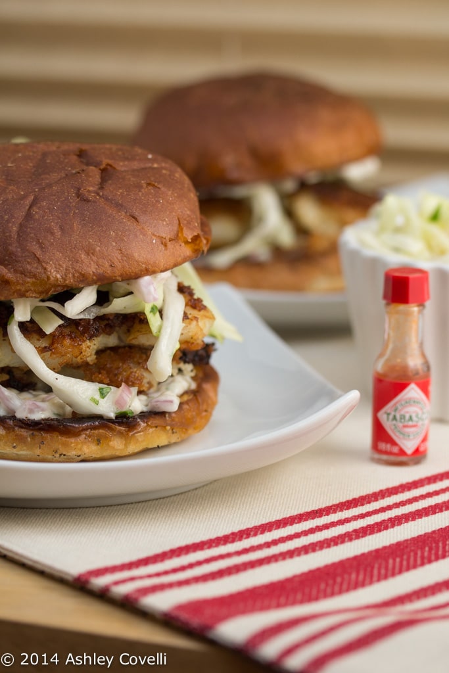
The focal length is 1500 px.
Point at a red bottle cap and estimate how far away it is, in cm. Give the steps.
Position in the image: (405, 285)
Opposite edges: (384, 285), (428, 285)
Span in pixels = 428 - 384 = 44 px
Real span: about 1.2 cm
Distance = focal length * real span / span in pixels = 1500 * 1.2 / 44 = 40.9 cm
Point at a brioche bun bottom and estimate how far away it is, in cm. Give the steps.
Position in the image: (282, 273)
Opposite edges: (200, 275), (341, 273)
Span in pixels = sqrt((341 - 200)^2 + (275 - 273)^2) = 141 px
Real span: about 5.1 cm
Distance = focal length * real span / span in pixels = 1500 * 5.1 / 141 = 54.3 cm
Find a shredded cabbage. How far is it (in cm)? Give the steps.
Position in the image: (259, 227)
Opposite edges: (226, 268), (279, 194)
Span in pixels = sqrt((279 - 226)^2 + (268 - 194)^2) = 91 px
Real span: about 3.3 cm
Distance = focal length * real span / span in pixels = 1500 * 3.3 / 91 = 54.4 cm
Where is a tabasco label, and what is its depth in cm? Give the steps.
Position in the image: (400, 417)
Opposite edges: (400, 455), (401, 381)
Span in pixels = sqrt((401 - 400)^2 + (455 - 381)^2) = 74 px
Real span: about 2.0 cm
Distance = focal length * real span / span in pixels = 1500 * 2.0 / 74 = 40.5 cm
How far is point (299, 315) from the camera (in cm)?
52.4
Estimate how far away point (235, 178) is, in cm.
55.4
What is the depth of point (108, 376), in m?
0.397
